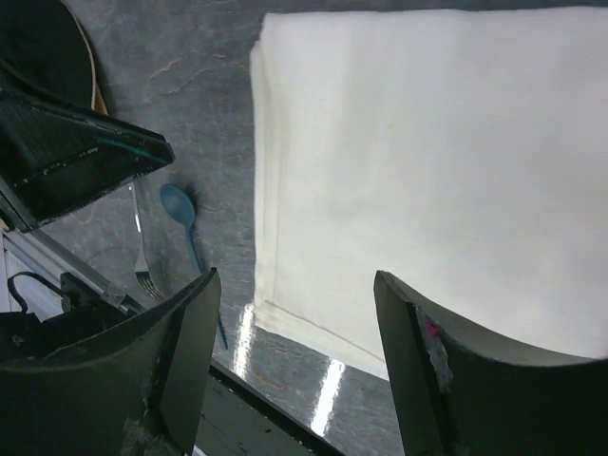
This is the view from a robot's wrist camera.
Advance the TCP 11 cm along its approach direction: would it remain short of the blue spoon at (178, 204)? Yes or no?
Answer:
Yes.
How far off is the fork at (142, 270) from the hand's fingertips? Reply in plain English.
Answer:
From the fingertips, the distance to the fork at (142, 270) comes to 30.8 cm.
Give me the fingertip distance to the cloth at (431, 142). Reply in plain English.
Answer:
The Euclidean distance from the gripper fingertips to the cloth at (431, 142) is 13.8 cm.
Left or right of the claw is the blue spoon at (178, 204)? Reply in plain English.
Answer:
To center on the blue spoon at (178, 204), the arm must translate left.
